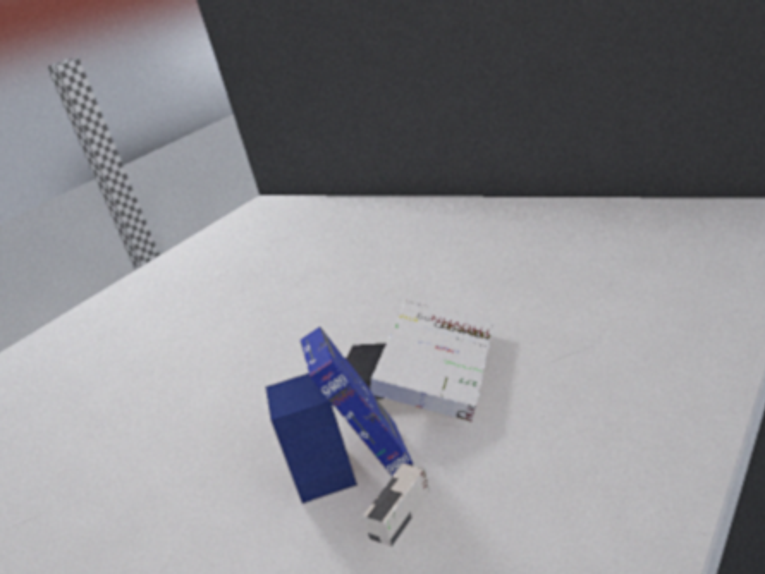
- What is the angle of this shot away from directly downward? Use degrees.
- 64°
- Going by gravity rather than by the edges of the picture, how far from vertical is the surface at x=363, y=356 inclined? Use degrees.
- 90°
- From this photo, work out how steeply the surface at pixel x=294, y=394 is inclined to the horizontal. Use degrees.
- 0°
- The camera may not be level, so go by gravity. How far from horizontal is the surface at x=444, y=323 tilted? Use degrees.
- 21°
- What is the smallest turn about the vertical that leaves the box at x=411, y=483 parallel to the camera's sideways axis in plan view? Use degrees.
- 58°
